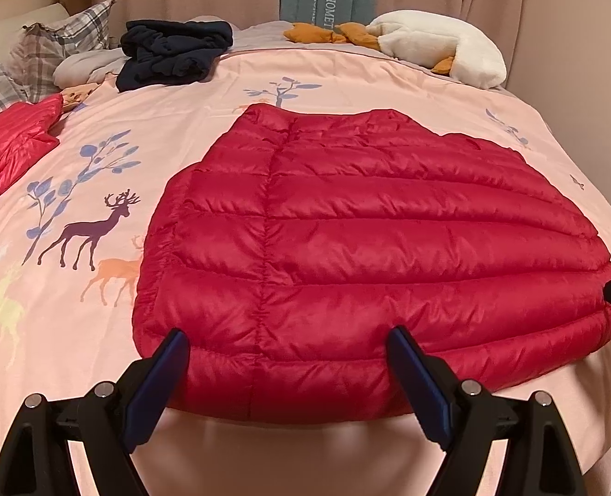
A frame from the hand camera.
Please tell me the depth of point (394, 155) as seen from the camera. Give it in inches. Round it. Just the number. 7
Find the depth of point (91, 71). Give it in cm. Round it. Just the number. 52
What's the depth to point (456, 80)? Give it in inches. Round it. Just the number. 26
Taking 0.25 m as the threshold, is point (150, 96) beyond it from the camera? Yes.
